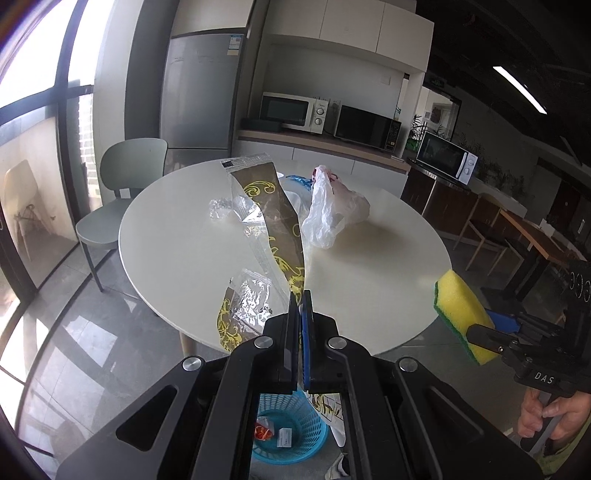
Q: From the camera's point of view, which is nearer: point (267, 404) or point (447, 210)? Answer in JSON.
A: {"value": "point (267, 404)"}
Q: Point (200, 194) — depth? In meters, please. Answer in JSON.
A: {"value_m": 0.478}
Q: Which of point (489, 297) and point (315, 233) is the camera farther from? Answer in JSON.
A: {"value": "point (489, 297)"}
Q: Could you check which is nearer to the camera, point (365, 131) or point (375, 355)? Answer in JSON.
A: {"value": "point (375, 355)"}
